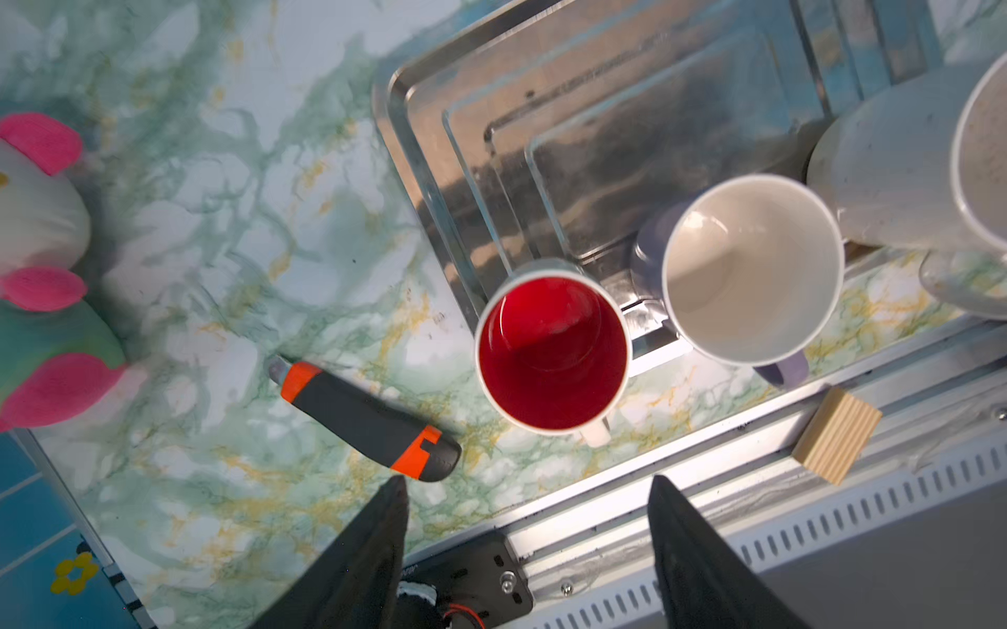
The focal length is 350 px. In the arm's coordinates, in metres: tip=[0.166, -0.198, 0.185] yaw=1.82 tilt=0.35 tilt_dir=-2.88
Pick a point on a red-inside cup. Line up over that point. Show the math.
Red-inside cup: pixel (553, 354)
Going straight down, the gripper lands at: (521, 337)
Gap right in the image ≈ 0.025 m
Gap up in the image ≈ -0.012 m
Image right, in the arm's axes = (cos(yaw), sin(yaw)) = (cos(1.82), sin(1.82)) = (-0.247, 0.969)
Image up, in the arm's axes = (-sin(yaw), cos(yaw)) = (-0.969, -0.247)
Move = gap right × image right + gap up × image up = 0.025 × (-0.247, 0.969) + (-0.012) × (-0.969, -0.247) = (0.005, 0.027) m
Target = tip + move = (0.166, -0.198) + (0.005, 0.027) = (0.171, -0.171) m
Length of the move = √(0.005² + 0.027²) = 0.027 m
Lined up already (within 0.02 m)? 0.027 ≥ 0.02, so no
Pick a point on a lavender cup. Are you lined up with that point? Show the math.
Lavender cup: pixel (752, 269)
Going straight down, the gripper lands at: (521, 337)
Gap right in the image ≈ 0.149 m
Gap up in the image ≈ 0.049 m
Image right, in the arm's axes = (cos(yaw), sin(yaw)) = (cos(1.82), sin(1.82)) = (-0.247, 0.969)
Image up, in the arm's axes = (-sin(yaw), cos(yaw)) = (-0.969, -0.247)
Move = gap right × image right + gap up × image up = 0.149 × (-0.247, 0.969) + 0.049 × (-0.969, -0.247) = (-0.084, 0.132) m
Target = tip + move = (0.166, -0.198) + (-0.084, 0.132) = (0.082, -0.066) m
Length of the move = √((-0.084)² + 0.132²) = 0.156 m
Lined up (within 0.02 m)? 0.156 ≥ 0.02, so no
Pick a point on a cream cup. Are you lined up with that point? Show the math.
Cream cup: pixel (894, 179)
Going straight down, the gripper lands at: (521, 337)
Gap right in the image ≈ 0.191 m
Gap up in the image ≈ 0.094 m
Image right, in the arm's axes = (cos(yaw), sin(yaw)) = (cos(1.82), sin(1.82)) = (-0.247, 0.969)
Image up, in the arm's axes = (-sin(yaw), cos(yaw)) = (-0.969, -0.247)
Move = gap right × image right + gap up × image up = 0.191 × (-0.247, 0.969) + 0.094 × (-0.969, -0.247) = (-0.138, 0.162) m
Target = tip + move = (0.166, -0.198) + (-0.138, 0.162) = (0.028, -0.036) m
Length of the move = √((-0.138)² + 0.162²) = 0.213 m
Lined up (within 0.02 m)? 0.213 ≥ 0.02, so no
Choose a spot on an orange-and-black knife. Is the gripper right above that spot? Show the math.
Orange-and-black knife: pixel (371, 422)
Going straight down, the gripper lands at: (521, 337)
Gap right in the image ≈ -0.114 m
Gap up in the image ≈ -0.061 m
Image right, in the arm's axes = (cos(yaw), sin(yaw)) = (cos(1.82), sin(1.82)) = (-0.247, 0.969)
Image up, in the arm's axes = (-sin(yaw), cos(yaw)) = (-0.969, -0.247)
Move = gap right × image right + gap up × image up = -0.114 × (-0.247, 0.969) + (-0.061) × (-0.969, -0.247) = (0.087, -0.095) m
Target = tip + move = (0.166, -0.198) + (0.087, -0.095) = (0.253, -0.293) m
Length of the move = √(0.087² + (-0.095)²) = 0.129 m
Lined up (within 0.02 m)? 0.129 ≥ 0.02, so no
